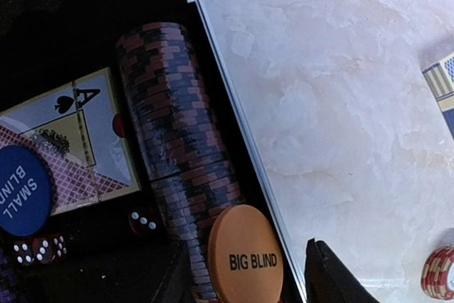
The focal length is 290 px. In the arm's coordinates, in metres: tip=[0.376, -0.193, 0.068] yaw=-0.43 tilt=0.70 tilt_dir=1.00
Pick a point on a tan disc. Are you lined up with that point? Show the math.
Tan disc: pixel (245, 259)
Spot straight below the gripper: (244, 250)
Offset right in the image ~ 0.000 m
Offset up in the image ~ -0.004 m
Image right, in the arm's axes = (cos(yaw), sin(yaw)) = (cos(-0.43), sin(-0.43)) = (0.909, -0.417)
Image up, in the arm's axes = (-sin(yaw), cos(yaw)) = (0.417, 0.909)
Move = offset right * image right + offset up * image up = 0.000 * (0.909, -0.417) + (-0.004) * (0.417, 0.909) = (-0.002, -0.004) m
Goal = tip + move = (0.376, -0.193) + (-0.002, -0.004) = (0.374, -0.197) m
Length of the move = sqrt((-0.002)**2 + (-0.004)**2) = 0.004 m
Lined up (within 0.02 m)? 0.004 < 0.02, so yes
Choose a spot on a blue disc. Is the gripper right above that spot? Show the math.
Blue disc: pixel (17, 187)
Spot straight below the gripper: (244, 250)
Offset right in the image ~ -0.115 m
Offset up in the image ~ 0.019 m
Image right, in the arm's axes = (cos(yaw), sin(yaw)) = (cos(-0.43), sin(-0.43)) = (0.909, -0.417)
Image up, in the arm's axes = (-sin(yaw), cos(yaw)) = (0.417, 0.909)
Move = offset right * image right + offset up * image up = -0.115 * (0.909, -0.417) + 0.019 * (0.417, 0.909) = (-0.097, 0.065) m
Goal = tip + move = (0.376, -0.193) + (-0.097, 0.065) = (0.279, -0.128) m
Length of the move = sqrt((-0.097)**2 + 0.065**2) = 0.117 m
Lined up (within 0.02 m)? 0.117 >= 0.02, so no
